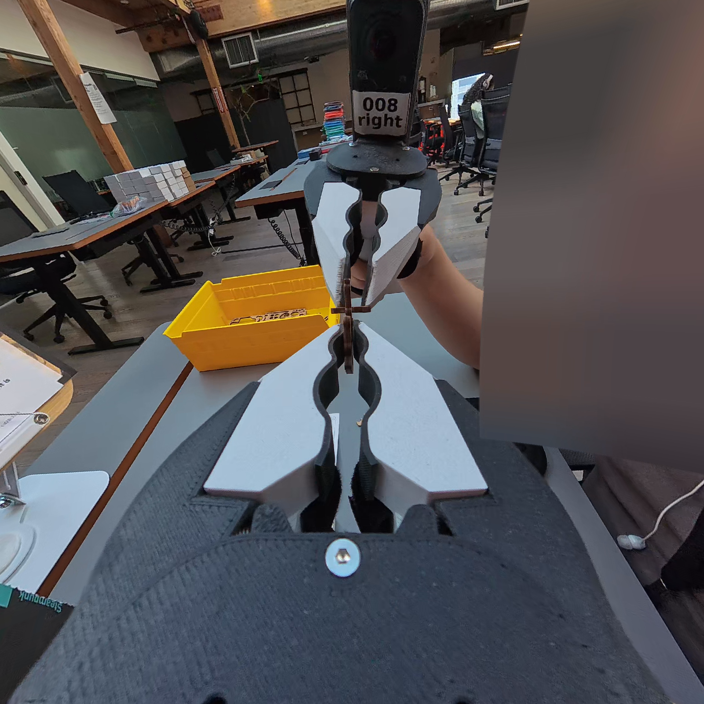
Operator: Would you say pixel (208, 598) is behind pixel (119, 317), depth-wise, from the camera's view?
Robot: no
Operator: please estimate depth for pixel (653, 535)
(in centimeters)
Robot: 27.7 cm
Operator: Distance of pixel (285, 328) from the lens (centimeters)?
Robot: 50.5 cm
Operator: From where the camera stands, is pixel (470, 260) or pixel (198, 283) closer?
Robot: pixel (470, 260)
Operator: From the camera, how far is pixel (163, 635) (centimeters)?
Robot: 4.2 cm
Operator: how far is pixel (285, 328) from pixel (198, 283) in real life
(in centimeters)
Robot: 300.6 cm
